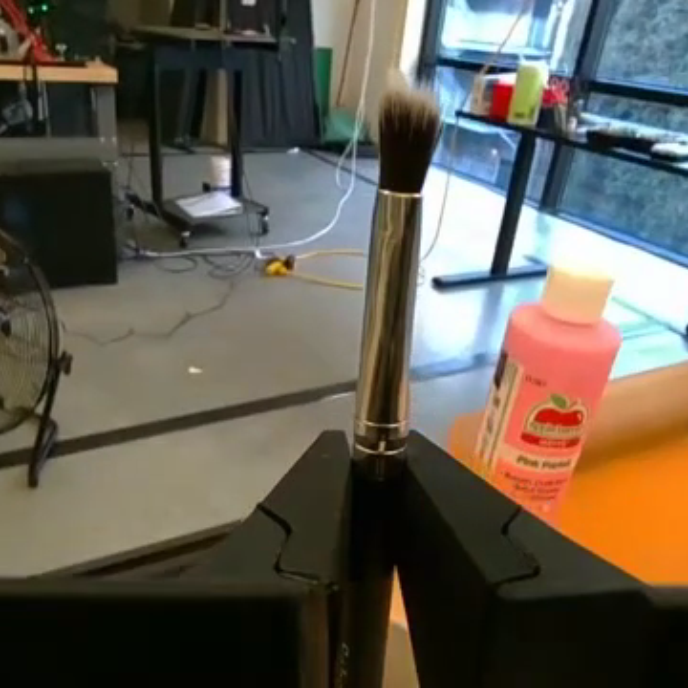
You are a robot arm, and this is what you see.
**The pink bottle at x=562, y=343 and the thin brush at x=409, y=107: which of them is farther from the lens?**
the pink bottle

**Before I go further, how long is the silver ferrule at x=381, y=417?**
approx. 3.9 centimetres

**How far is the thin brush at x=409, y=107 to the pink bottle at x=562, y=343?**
approx. 22.2 centimetres

